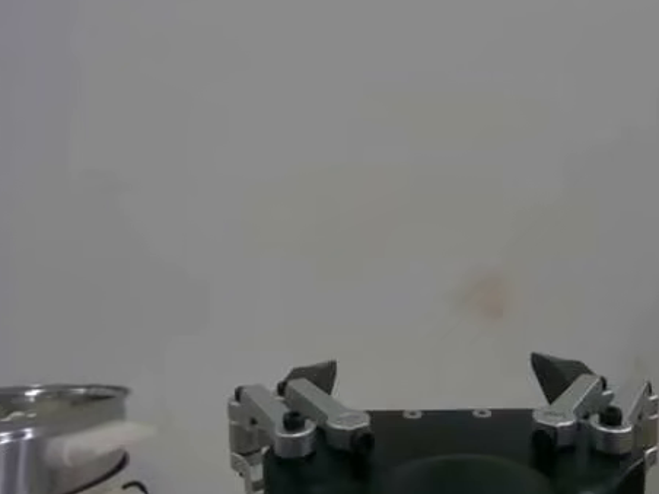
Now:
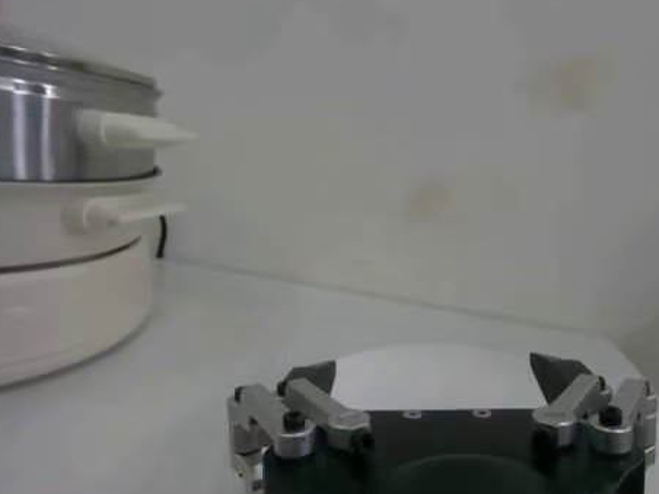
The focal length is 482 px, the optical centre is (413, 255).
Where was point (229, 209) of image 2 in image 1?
[210, 462]
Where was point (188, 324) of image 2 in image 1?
out of view
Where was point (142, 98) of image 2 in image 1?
[112, 403]
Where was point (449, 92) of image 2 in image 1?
[388, 324]
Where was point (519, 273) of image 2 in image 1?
hidden
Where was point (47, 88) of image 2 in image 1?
[27, 431]
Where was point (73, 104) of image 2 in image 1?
[47, 437]
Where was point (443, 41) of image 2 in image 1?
[375, 285]
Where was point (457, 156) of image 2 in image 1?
[406, 377]
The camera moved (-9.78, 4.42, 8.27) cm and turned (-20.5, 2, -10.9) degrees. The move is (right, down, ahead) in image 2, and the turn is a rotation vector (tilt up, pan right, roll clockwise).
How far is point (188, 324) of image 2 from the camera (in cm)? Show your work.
Same point in image 1: out of view, so can't triangulate
Estimated depth ≈ 49.0 cm
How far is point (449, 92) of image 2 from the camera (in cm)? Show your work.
Same point in image 1: (388, 324)
Lens distortion: small
With the camera's turn undone = (388, 324) rotated by (20.5, -2, 10.9) degrees = (374, 143)
Parallax in x = 374 - 449 = -75 px
Pixels from centre = 374 - 413 = -39 px
Depth = (focal length × move right - pixels from centre × move ahead) / parallax = (482 × (-9.78) - (-39) × 8.27) / (-75) = (-4713.96 - (-322.53)) / (-75) = -4391.43 / (-75) = 58.6 cm
